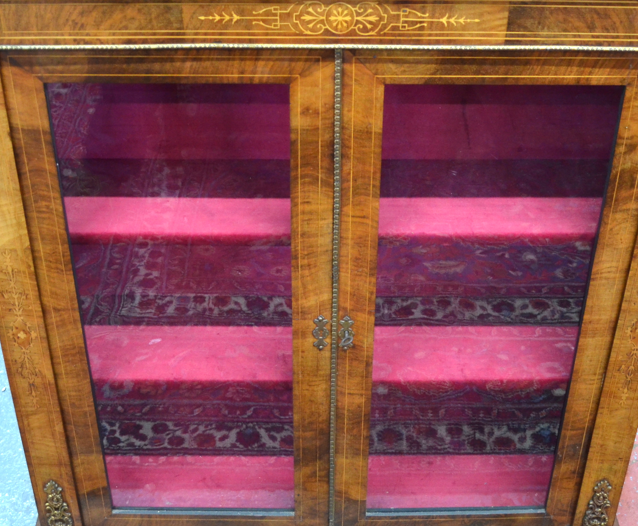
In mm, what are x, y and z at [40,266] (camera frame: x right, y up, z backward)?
(-507, -5, -1600)

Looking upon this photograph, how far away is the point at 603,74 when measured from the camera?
142cm

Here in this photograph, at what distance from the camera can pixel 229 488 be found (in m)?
1.91

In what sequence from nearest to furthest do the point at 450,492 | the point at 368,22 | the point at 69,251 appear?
the point at 368,22 → the point at 69,251 → the point at 450,492

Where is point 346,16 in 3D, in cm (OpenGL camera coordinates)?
(4, 38, -135)

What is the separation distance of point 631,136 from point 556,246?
256 millimetres

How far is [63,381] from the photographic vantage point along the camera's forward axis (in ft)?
5.68

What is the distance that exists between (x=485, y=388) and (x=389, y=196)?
1.66ft

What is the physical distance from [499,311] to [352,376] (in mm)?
319

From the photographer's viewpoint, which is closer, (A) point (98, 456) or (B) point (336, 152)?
(B) point (336, 152)

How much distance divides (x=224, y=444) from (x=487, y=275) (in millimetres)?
673

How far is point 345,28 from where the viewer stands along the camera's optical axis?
136 centimetres

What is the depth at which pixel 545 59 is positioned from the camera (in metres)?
1.40

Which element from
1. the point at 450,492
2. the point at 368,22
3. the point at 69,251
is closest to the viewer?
the point at 368,22

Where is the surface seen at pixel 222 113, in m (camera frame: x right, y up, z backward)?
(-0.16, 0.25, -1.48)

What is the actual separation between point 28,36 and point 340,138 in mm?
520

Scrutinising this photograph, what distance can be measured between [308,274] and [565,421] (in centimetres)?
63

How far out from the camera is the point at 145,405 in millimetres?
1827

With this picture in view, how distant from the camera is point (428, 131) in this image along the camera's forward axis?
4.91 ft

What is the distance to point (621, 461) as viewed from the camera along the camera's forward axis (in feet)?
6.02

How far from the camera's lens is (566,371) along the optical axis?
175 centimetres

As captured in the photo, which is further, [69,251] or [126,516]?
[126,516]

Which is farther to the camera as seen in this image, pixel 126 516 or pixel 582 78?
pixel 126 516
